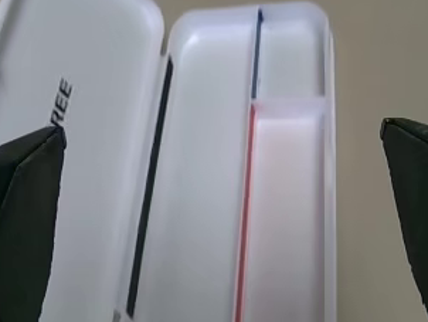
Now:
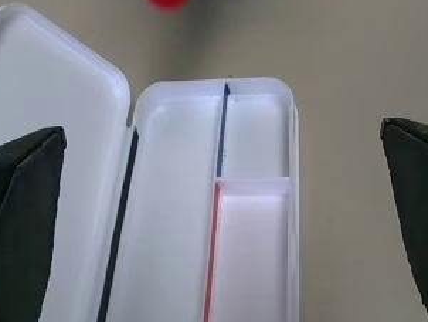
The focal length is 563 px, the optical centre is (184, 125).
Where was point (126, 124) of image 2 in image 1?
[160, 53]
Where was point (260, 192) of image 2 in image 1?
[295, 114]
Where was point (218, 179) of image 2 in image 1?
[254, 101]
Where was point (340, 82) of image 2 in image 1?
[376, 7]
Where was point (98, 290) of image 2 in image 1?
[138, 209]
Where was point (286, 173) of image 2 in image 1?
[322, 96]
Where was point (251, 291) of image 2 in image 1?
[288, 208]
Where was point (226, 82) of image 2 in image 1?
[259, 9]
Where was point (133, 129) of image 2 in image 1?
[168, 58]
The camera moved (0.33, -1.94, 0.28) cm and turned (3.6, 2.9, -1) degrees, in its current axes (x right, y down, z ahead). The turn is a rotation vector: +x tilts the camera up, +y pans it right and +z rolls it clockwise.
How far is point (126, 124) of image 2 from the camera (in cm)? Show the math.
Same point in image 1: (160, 53)
Lens distortion: small
Without the rotation = (160, 53) rotated by (-3.6, -2.9, 1) degrees = (133, 88)
Shift in y = 88 - 124 = -36 px
Pixels from centre = 88 - 125 = -37 px
Depth = (focal length * move down - pixels from centre * move ahead) / shift = (563 * (-1.94) - (-37) * 0.28) / (-36) = (-1092.22 - (-10.36)) / (-36) = -1081.86 / (-36) = 30.1 cm
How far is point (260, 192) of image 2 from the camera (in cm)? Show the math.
Same point in image 1: (295, 114)
Lens distortion: small
Without the rotation = (295, 114) rotated by (-3.6, -2.9, 1) degrees = (266, 151)
Shift in y = 151 - 192 = -41 px
Pixels from centre = 151 - 125 = 26 px
Depth = (focal length * move down - pixels from centre * move ahead) / shift = (563 * (-1.94) - 26 * 0.28) / (-41) = (-1092.22 - 7.28) / (-41) = -1099.5 / (-41) = 26.8 cm
